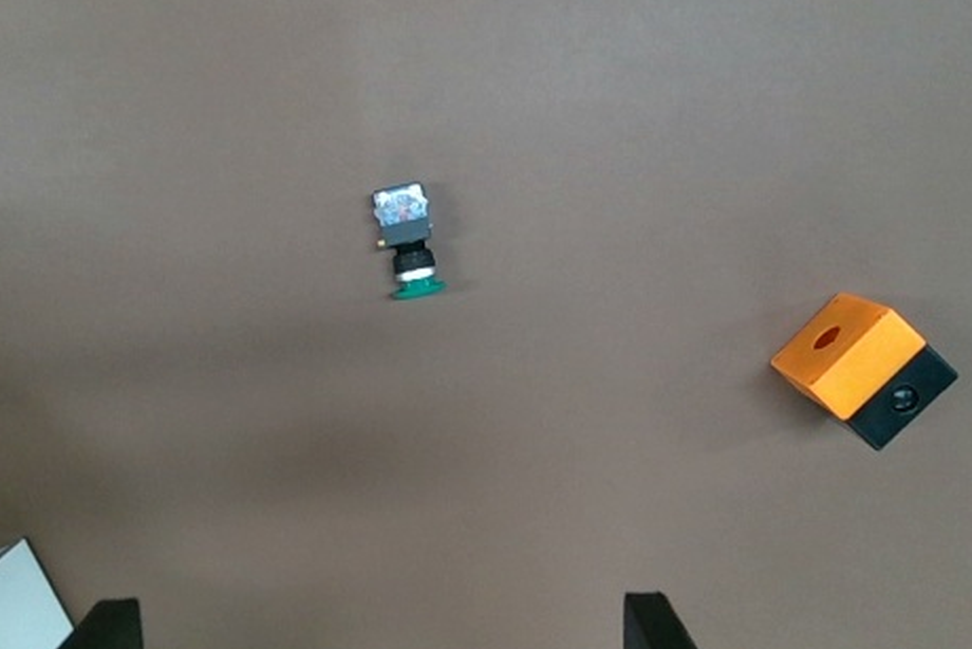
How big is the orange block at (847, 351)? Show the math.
Physical span ≈ 7.4 cm
Endpoints: (805, 394), (890, 309)
Span in pixels = √((890 - 805)² + (394 - 309)²) = 120 px
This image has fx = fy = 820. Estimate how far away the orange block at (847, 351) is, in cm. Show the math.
Depth = focal length · physical span / span in pixels = 820 · 7.4 / 120 = 50.6 cm
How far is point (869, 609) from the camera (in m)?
0.629
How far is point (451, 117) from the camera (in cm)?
57.6
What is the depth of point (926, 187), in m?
0.571
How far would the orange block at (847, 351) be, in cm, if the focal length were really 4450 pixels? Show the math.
Depth = focal length · physical span / span in pixels = 4450 · 7.4 / 120 = 274.4 cm
